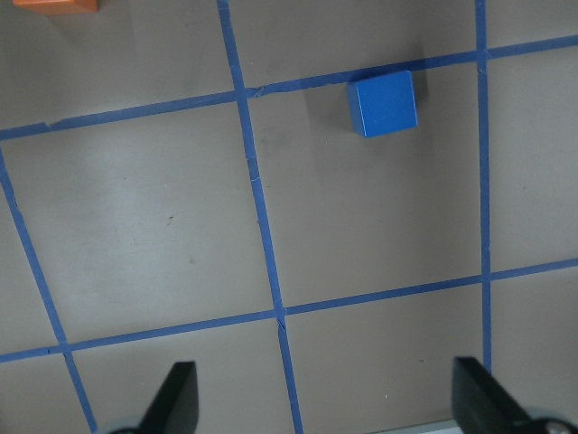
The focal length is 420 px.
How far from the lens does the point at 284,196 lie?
17.29 inches

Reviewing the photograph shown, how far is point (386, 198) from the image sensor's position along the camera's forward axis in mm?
446

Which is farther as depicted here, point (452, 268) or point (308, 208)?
point (452, 268)

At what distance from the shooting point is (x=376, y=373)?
50.8cm

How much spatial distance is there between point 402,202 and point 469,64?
150 mm

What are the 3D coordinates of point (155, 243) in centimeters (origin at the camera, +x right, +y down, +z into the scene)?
(-14.3, 2.8, 44.6)

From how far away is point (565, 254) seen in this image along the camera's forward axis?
47.7 centimetres

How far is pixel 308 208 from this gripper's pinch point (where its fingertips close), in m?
0.292

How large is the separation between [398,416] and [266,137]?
1.254 ft

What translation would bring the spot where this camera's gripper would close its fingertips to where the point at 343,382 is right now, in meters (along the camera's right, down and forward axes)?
(0.052, 0.142, 0.349)

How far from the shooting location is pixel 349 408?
0.520 m

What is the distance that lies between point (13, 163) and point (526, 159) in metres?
0.525

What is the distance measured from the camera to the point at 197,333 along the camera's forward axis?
479mm

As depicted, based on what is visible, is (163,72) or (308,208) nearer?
(163,72)

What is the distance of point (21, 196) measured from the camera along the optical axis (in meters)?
0.424

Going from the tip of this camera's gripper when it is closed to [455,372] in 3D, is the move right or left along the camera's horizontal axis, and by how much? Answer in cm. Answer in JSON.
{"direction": "right", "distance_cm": 4.4}

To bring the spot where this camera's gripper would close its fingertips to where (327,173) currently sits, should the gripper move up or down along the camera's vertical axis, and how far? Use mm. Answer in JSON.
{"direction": "up", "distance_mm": 103}

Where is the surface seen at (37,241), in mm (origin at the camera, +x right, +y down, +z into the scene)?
(-265, 26, 438)

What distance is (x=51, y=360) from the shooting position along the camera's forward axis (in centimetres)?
47.8

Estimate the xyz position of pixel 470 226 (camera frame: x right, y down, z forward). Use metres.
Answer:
(0.196, 0.010, 0.460)

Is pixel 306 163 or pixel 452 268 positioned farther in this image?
pixel 452 268

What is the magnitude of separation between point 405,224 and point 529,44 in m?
0.213

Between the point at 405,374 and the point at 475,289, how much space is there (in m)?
0.133

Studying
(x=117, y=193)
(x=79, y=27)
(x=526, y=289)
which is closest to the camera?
(x=79, y=27)

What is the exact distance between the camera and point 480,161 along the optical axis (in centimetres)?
44.0

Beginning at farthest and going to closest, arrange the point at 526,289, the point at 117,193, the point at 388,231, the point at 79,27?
the point at 526,289
the point at 388,231
the point at 117,193
the point at 79,27

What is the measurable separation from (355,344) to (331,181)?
19.8cm
